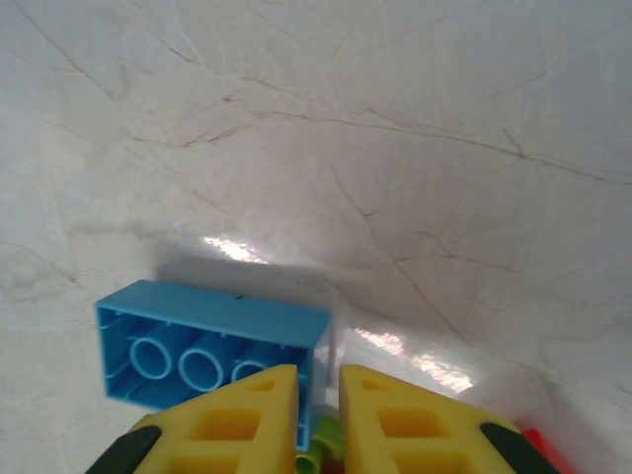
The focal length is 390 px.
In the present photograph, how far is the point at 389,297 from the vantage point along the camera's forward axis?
10.8 centimetres

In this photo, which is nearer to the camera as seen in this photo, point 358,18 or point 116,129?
point 358,18

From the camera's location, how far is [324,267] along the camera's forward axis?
111 millimetres

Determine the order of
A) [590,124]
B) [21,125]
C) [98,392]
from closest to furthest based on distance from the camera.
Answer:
[590,124]
[21,125]
[98,392]

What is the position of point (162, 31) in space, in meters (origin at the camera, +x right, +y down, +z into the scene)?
(-0.041, -0.057, 0.107)

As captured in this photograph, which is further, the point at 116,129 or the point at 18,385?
the point at 18,385

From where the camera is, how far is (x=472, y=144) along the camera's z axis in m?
0.09

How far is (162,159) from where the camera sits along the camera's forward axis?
0.12m

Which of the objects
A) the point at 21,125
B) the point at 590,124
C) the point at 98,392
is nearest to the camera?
the point at 590,124

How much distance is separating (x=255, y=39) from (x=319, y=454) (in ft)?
0.39

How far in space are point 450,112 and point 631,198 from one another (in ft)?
0.15

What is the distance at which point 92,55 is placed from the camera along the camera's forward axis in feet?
0.38

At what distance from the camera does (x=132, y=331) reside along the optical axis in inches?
4.48

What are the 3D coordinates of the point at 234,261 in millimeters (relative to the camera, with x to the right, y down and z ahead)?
(-23, 7, 119)

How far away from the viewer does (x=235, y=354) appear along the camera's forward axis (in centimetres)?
10.4

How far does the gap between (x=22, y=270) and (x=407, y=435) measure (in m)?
0.15

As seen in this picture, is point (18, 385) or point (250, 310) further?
point (18, 385)

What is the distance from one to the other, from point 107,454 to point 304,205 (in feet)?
0.23

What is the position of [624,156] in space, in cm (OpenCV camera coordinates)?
(6.9, -1.8, 8.5)

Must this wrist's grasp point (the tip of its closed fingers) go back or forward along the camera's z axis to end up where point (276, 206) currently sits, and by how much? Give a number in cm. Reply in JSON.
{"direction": "forward", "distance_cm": 1.8}

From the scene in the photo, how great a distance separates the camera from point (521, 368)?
0.10 meters

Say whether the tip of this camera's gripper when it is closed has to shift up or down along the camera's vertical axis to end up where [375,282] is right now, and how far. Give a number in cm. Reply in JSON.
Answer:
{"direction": "up", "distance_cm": 2.3}

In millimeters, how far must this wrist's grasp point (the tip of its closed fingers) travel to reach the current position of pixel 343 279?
30

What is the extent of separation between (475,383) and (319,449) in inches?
1.94

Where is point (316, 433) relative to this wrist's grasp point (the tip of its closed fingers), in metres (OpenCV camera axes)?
(0.000, 0.024, 0.024)

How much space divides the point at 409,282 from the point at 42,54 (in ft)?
0.43

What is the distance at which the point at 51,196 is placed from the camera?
0.433ft
